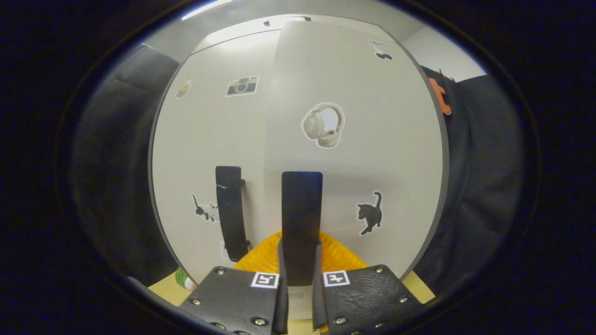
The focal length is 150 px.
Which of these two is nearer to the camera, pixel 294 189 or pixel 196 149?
pixel 294 189

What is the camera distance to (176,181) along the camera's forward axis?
0.17 m

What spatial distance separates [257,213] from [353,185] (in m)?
0.11

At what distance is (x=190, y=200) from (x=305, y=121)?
197mm

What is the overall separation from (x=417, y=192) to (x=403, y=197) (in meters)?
0.03

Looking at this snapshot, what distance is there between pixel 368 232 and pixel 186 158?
266 millimetres

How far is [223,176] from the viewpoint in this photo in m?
0.13

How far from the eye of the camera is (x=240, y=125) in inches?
6.28

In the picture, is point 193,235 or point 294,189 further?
point 193,235

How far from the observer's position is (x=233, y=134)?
160mm

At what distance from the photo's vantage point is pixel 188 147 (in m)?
0.17

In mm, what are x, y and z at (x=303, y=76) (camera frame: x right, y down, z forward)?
(5, -134, 150)

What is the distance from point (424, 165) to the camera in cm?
14.3

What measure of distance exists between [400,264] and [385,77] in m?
0.32

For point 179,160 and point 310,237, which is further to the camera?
point 179,160

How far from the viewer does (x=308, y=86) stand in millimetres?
151

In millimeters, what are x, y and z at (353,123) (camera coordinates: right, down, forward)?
(60, -60, 149)

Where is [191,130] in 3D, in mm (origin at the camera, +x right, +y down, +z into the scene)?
(-154, -65, 165)

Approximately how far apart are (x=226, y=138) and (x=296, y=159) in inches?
3.56

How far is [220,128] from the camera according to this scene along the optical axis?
162 millimetres

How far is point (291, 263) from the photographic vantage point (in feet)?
0.38
